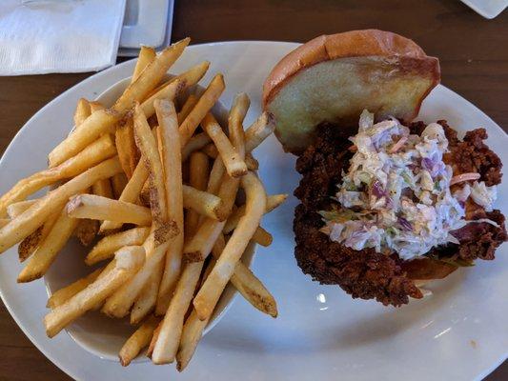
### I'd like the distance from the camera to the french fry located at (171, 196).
38.3 cm.

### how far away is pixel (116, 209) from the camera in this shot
37.8 cm.

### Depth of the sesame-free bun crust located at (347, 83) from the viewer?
45.3 cm.

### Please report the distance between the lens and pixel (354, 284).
43.4 cm.

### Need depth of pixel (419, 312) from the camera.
47.1 cm.

